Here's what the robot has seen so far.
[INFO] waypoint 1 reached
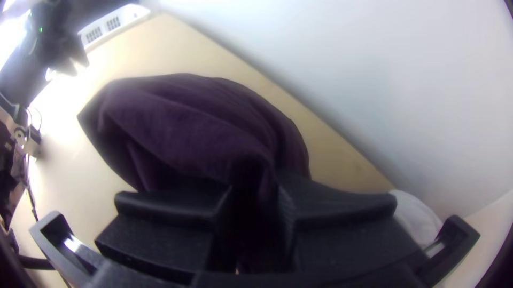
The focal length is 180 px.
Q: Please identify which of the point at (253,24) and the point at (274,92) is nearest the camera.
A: It looks like the point at (274,92) is nearer.
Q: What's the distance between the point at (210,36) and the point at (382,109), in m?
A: Somewhere around 0.701 m.
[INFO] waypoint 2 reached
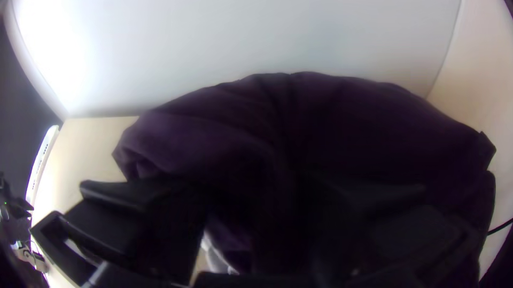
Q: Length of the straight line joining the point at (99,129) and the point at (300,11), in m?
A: 0.615 m or so.
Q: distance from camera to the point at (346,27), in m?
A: Looks like 0.302 m.
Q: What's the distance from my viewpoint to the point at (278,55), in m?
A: About 0.379 m.
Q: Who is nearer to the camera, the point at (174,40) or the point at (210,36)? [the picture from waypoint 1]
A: The point at (174,40), by the look of it.
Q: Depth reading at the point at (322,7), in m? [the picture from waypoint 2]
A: Roughly 0.278 m.
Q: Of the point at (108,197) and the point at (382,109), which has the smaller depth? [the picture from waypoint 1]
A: The point at (108,197) is closer.
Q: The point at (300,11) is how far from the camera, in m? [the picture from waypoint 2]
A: It's roughly 0.291 m from the lens.
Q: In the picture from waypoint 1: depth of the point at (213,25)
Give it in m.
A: That's 0.656 m.
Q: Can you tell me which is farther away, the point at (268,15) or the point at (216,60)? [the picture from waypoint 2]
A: That would be the point at (216,60).
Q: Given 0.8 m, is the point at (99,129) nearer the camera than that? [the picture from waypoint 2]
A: yes
